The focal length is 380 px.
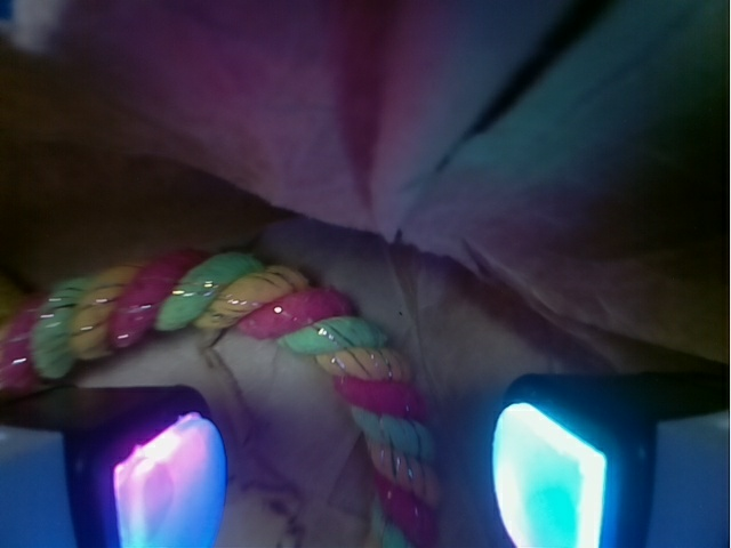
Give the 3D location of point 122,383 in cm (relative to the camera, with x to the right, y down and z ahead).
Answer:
(-6.0, 2.8, 9.7)

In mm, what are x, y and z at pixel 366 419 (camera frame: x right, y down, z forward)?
(5, 36, 96)

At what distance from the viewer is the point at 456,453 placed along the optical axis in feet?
0.346

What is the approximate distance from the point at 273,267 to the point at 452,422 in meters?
0.067

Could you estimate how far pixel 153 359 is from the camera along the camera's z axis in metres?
0.099

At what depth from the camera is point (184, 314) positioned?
0.280 ft

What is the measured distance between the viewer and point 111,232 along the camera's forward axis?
101 mm

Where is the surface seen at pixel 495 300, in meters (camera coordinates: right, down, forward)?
(0.042, 0.006, 0.105)

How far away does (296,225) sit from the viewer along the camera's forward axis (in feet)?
0.353

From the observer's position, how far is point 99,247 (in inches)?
3.93

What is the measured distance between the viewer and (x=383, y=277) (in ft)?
0.358

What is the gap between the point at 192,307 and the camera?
8.5 centimetres

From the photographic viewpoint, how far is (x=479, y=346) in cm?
10.6

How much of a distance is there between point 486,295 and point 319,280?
1.86 inches

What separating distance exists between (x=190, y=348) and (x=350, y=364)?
0.044 metres

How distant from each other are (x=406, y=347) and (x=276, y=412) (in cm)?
4.0

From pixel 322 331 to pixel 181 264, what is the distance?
0.037 m
